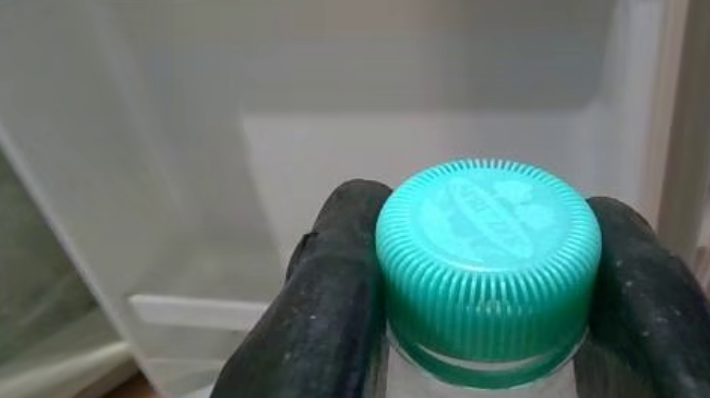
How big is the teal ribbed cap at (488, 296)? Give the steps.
Physical size ~ 3.3 cm
Opposite edges: (488, 159), (488, 386)
Size in the image = 386 - 159 = 227 px
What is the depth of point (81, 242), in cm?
40.5
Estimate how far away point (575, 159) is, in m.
0.358
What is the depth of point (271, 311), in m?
0.067
